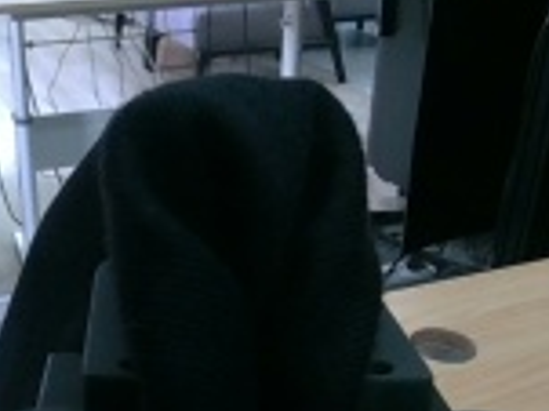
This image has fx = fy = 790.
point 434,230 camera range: 1.9 m
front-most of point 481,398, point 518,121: point 481,398
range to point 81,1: 1.6 m
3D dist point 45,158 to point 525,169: 1.2 m
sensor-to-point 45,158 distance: 2.0 m
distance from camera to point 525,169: 1.8 m
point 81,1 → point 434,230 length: 1.0 m
